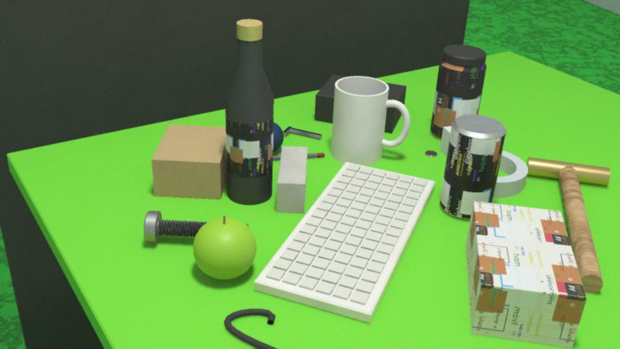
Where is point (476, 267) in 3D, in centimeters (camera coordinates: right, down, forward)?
(17.1, 9.6, 71.1)

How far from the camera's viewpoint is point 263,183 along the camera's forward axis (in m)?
0.89

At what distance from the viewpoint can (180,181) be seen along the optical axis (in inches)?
35.02

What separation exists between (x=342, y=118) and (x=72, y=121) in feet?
1.62

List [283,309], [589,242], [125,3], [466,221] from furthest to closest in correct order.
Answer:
[125,3]
[466,221]
[589,242]
[283,309]

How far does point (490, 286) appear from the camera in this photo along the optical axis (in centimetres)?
66.3

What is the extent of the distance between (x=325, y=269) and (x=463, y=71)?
0.42 meters

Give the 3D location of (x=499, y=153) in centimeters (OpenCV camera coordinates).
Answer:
(23.2, -2.6, 84.4)

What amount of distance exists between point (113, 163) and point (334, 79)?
403mm

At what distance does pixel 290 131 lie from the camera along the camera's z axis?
1.08m

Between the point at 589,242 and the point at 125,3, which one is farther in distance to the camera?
the point at 125,3

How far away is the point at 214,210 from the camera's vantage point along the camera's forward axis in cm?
87.8

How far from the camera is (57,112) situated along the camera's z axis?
3.788ft

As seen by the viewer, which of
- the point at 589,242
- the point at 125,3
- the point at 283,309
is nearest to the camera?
the point at 283,309

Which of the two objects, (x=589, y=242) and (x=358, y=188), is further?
(x=358, y=188)

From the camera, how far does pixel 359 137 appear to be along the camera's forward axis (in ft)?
3.21

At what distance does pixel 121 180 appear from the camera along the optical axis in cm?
93.4

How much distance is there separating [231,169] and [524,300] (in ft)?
1.29

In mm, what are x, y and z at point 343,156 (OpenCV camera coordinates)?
(49, -26, 1000)

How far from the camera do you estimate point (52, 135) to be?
116.7 centimetres

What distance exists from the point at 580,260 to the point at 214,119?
0.60 m

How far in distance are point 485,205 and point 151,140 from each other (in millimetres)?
514
